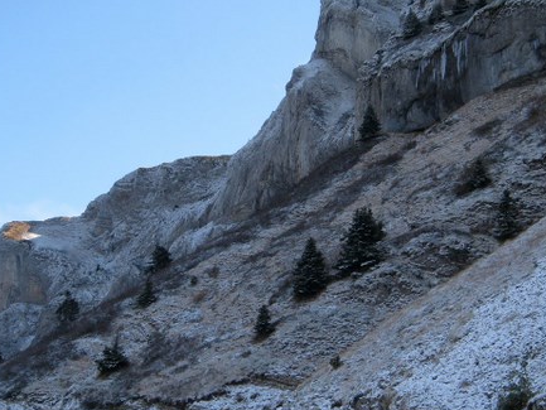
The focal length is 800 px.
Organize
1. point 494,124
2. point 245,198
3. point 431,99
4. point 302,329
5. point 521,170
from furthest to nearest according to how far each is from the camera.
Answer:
point 245,198 > point 431,99 > point 494,124 > point 521,170 > point 302,329

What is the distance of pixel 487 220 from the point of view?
39268 mm

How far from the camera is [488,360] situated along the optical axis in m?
18.8

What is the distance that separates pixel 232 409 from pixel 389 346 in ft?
27.3

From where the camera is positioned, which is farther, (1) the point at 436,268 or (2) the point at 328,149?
(2) the point at 328,149

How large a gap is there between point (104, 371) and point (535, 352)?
2860 centimetres

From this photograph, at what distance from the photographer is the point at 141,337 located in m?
44.8

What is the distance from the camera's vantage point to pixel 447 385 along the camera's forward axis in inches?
751

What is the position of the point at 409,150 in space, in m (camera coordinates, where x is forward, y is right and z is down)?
(54.86, 9.27, -3.67)

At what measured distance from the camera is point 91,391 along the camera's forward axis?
129ft

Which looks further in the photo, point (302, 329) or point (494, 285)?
point (302, 329)

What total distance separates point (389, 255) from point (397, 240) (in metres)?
1.83

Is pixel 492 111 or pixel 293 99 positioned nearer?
pixel 492 111

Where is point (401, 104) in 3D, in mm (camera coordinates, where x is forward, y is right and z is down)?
(61397, 9767, -7632)

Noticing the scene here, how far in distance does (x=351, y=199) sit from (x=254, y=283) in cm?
972

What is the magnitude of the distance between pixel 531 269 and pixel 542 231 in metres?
4.69

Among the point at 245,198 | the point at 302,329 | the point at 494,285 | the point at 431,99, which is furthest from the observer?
the point at 245,198

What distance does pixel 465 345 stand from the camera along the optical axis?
21059 mm

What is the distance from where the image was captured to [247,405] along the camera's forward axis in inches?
1221

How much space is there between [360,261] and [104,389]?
14.3 meters

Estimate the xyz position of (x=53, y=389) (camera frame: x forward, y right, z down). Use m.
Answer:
(42.20, -11.79, 9.88)

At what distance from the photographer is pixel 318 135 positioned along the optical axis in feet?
234

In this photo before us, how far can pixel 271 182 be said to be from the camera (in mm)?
72700
